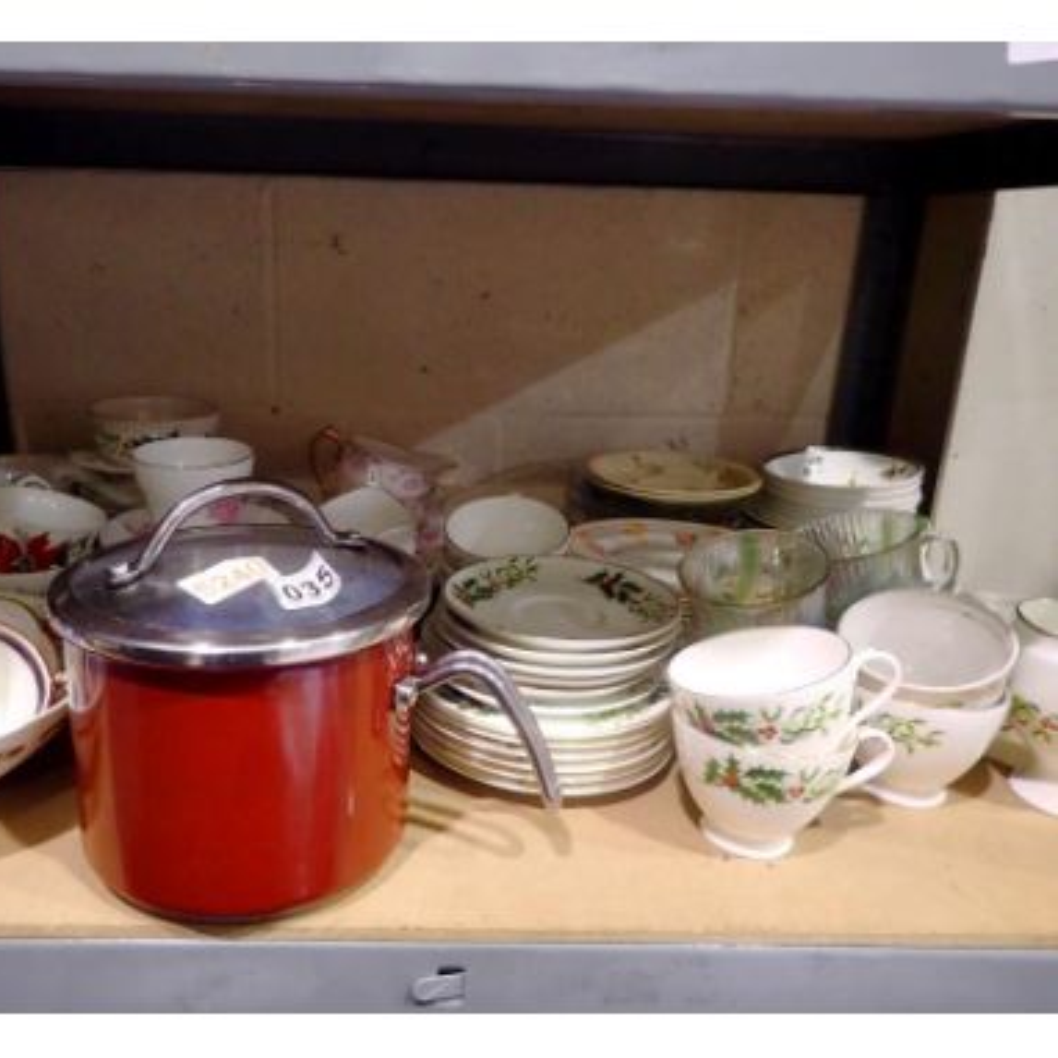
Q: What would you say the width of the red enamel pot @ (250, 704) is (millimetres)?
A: 215 mm.
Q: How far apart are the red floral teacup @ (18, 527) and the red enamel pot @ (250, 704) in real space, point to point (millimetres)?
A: 314 mm.
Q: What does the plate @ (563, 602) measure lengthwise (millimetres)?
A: 153 mm.
